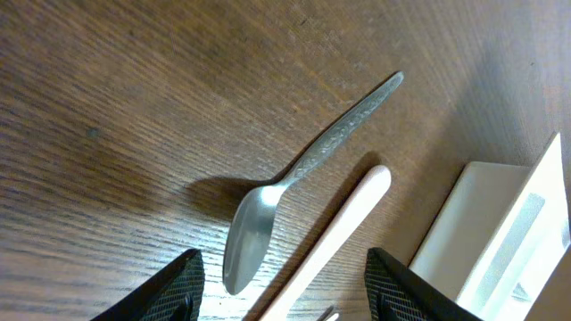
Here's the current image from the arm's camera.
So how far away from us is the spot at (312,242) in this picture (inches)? 6.2 in.
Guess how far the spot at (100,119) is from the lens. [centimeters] 8.3 cm.
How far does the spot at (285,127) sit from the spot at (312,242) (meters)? 0.071 m.
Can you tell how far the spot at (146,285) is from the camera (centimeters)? 6.8 cm.
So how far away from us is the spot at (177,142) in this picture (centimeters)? 9.9 cm.
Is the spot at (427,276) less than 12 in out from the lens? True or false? True.
